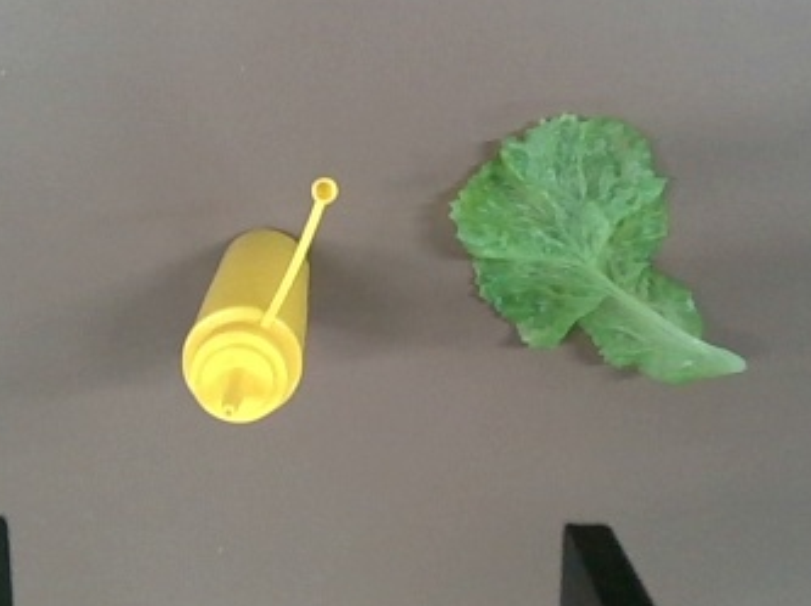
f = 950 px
Query: From the viewpoint of someone looking back toward the camera, is the green lettuce leaf left of the yellow squeeze bottle seen at (249, 332)?
Result: Yes
Query: I want to add a text label beside the green lettuce leaf on its side facing the gripper. Should it go to the right or left of the green lettuce leaf?
Result: Left
Query: Suppose a robot must pull the yellow squeeze bottle seen at (249, 332), not push it, so it lines up with the image centre. Which side of the yellow squeeze bottle seen at (249, 332) should the gripper hold, right or left?
Result: Right
